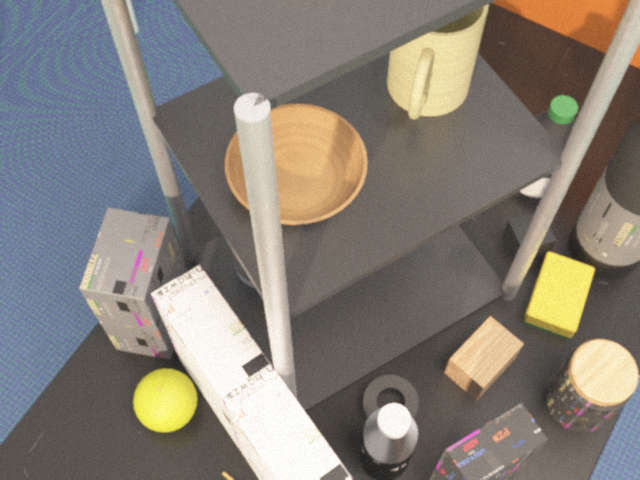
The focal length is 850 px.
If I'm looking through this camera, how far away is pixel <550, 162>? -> Maybe 76.3 centimetres.
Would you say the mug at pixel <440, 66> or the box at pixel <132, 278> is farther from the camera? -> The more distant is the box.
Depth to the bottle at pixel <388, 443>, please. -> 81.2 centimetres from the camera.
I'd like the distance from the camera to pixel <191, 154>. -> About 76.9 centimetres.
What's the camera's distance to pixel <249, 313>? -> Estimated at 100.9 centimetres.
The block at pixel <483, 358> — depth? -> Its depth is about 94.2 centimetres.
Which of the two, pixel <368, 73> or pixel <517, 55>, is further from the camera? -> pixel <517, 55>
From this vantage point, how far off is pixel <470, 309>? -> It's about 101.0 centimetres away.
